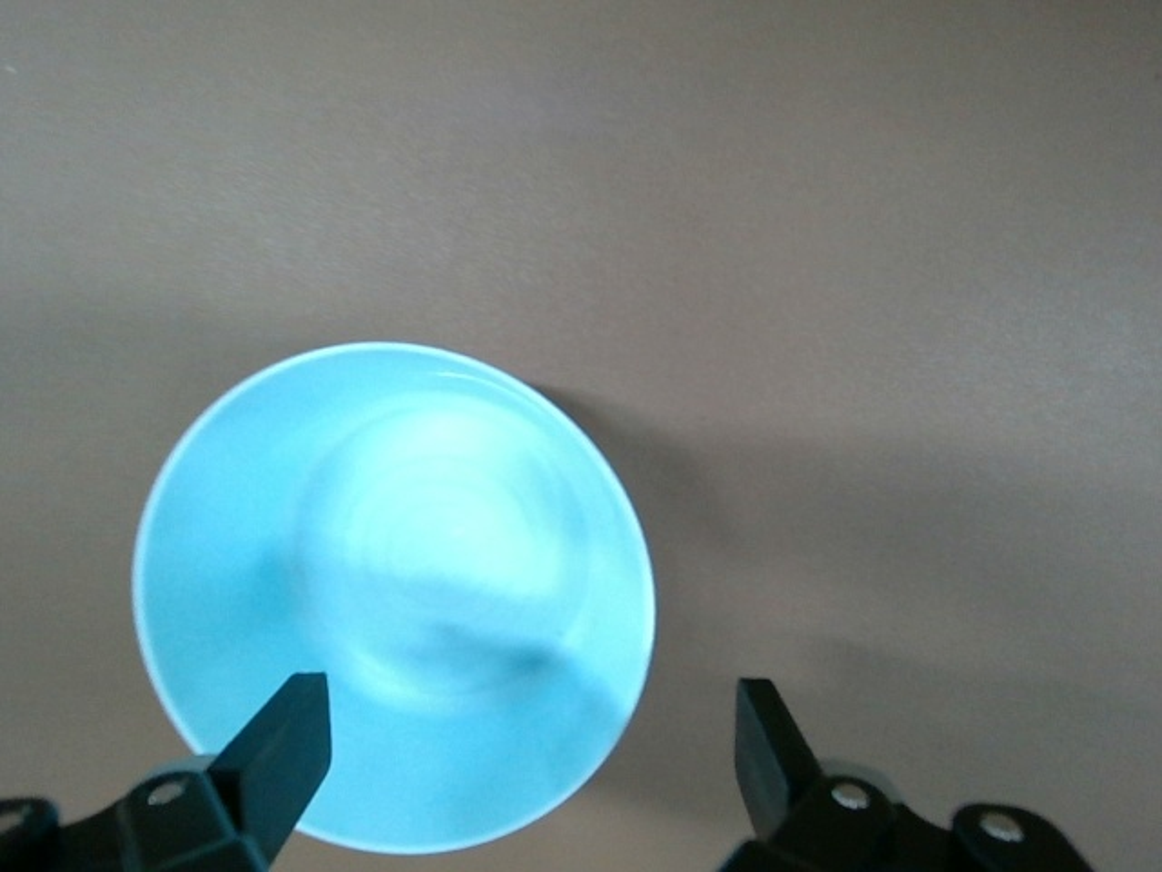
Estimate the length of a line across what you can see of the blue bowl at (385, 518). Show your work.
True span: about 12.2 cm
Edges: (183, 436), (609, 752)
Apparent span = sqrt((609 - 183)^2 + (752 - 436)^2) = 530 px
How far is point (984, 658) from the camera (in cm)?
19.6
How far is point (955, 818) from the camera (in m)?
0.101
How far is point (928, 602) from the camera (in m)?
0.195
